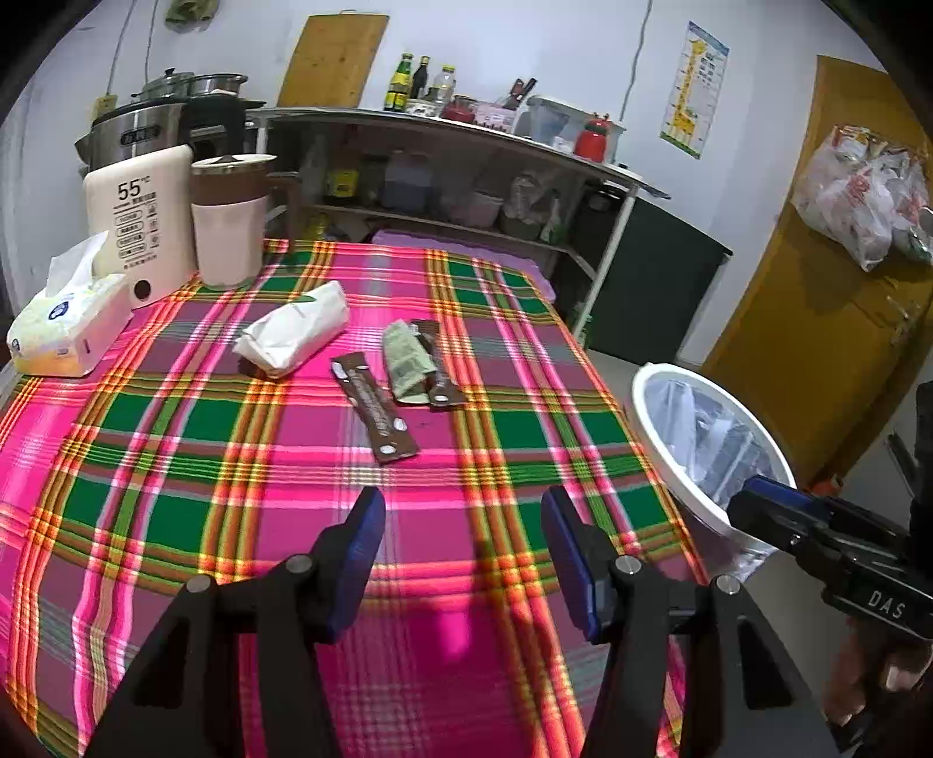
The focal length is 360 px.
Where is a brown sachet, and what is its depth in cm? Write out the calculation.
Pixel: (375, 417)
Edges: (358, 415), (392, 398)
Span in the image = sqrt((392 - 358)^2 + (415 - 398)^2) = 38 px
Physical span: about 2.4 cm
Depth = focal length * physical span / span in the image = 360 * 2.4 / 38 = 22.7 cm
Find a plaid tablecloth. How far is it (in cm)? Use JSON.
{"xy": [174, 444], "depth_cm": 16.7}
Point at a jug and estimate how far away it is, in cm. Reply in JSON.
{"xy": [230, 228], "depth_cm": 26.1}
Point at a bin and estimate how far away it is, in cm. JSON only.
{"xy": [652, 396], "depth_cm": 36.9}
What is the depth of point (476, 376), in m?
0.285
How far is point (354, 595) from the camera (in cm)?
7.9
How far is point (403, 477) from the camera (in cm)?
19.8
